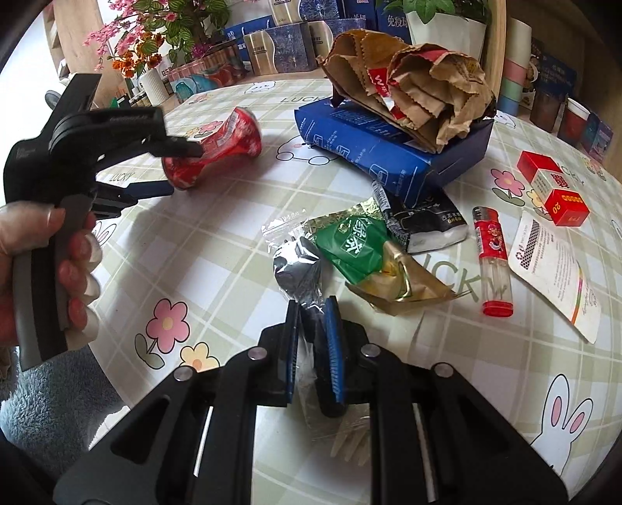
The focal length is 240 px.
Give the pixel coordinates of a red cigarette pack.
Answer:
[552, 187]

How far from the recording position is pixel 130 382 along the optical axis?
0.11 meters

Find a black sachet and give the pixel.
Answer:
[428, 222]

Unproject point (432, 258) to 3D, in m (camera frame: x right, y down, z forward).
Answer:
(0.077, 0.006, 0.139)

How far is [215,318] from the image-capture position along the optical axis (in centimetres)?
13.7

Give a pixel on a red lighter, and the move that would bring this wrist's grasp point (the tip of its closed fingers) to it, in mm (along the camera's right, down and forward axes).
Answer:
(492, 260), offset (115, -29, -8)

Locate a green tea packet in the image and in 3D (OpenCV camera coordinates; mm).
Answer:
(354, 245), at (24, -2, 134)

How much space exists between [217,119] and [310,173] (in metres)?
0.26

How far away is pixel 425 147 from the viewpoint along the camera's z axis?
0.12 metres

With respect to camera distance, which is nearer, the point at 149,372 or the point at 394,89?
the point at 394,89

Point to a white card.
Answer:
[556, 268]

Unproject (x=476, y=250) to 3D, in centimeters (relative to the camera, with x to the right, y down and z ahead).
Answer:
(11.4, 0.1, 13.6)

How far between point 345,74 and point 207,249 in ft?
0.49

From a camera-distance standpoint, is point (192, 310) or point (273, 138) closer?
point (192, 310)

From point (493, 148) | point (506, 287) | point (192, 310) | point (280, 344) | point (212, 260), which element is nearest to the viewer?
point (280, 344)

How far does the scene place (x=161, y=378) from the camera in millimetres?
115

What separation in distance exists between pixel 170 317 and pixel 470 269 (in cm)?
20.5

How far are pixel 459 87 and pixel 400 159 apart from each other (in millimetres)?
59

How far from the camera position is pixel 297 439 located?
0.09 metres

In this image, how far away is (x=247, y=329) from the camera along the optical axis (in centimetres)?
13.1

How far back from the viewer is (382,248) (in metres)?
0.12

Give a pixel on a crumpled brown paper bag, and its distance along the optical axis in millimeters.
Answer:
[420, 86], 86 millimeters

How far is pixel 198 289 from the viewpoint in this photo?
0.495ft
